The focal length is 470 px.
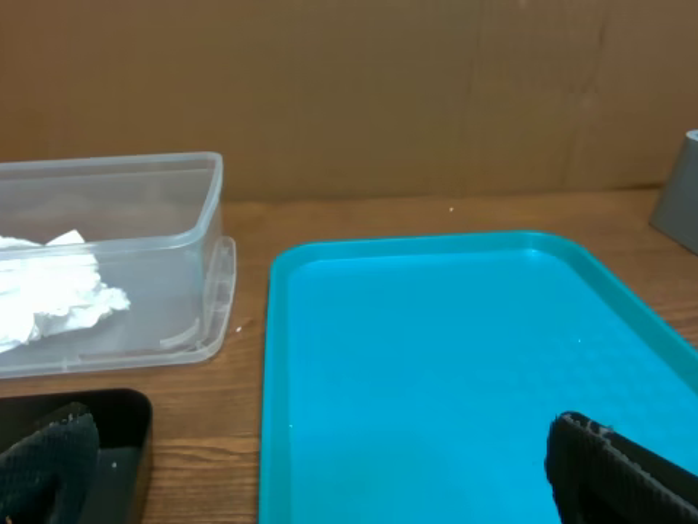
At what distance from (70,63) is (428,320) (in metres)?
0.475

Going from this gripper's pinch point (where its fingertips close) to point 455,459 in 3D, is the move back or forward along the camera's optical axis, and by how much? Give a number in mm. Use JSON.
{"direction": "forward", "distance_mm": 183}

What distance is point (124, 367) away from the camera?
0.338 meters

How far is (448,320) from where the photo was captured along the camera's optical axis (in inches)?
15.34

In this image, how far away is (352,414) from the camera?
30.6cm

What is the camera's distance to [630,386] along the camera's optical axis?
331mm

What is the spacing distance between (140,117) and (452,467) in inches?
19.64

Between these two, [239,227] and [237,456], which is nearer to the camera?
[237,456]

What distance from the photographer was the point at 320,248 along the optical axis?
18.29 inches

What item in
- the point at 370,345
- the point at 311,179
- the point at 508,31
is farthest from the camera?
the point at 311,179

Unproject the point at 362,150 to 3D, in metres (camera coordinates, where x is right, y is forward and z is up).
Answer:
(0.016, 0.585, 0.137)

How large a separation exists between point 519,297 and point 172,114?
43.0cm

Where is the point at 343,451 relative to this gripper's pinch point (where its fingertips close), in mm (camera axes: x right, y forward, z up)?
(3, 186, -79)

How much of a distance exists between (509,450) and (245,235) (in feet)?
1.152

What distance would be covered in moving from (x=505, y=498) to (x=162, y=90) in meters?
0.518

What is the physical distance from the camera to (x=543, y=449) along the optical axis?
285 mm

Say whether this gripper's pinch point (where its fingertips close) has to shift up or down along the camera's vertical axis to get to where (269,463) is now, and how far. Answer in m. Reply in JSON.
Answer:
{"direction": "down", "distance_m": 0.078}

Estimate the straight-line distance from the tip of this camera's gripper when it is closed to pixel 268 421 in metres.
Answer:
0.204

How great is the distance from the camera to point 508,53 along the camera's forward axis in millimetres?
540

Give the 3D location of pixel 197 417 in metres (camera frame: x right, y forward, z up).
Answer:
(-0.100, 0.303, -0.101)

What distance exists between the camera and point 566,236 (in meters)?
0.522

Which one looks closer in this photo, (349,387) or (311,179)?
(349,387)

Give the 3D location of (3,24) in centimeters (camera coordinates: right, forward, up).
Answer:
(-36.9, 48.1, 25.4)

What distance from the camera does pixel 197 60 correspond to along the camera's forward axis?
51.6 centimetres

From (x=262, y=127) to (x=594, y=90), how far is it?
396 mm

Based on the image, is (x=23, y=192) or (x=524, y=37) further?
(x=524, y=37)

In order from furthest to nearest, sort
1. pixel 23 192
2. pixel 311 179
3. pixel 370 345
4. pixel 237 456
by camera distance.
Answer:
pixel 311 179 → pixel 23 192 → pixel 370 345 → pixel 237 456
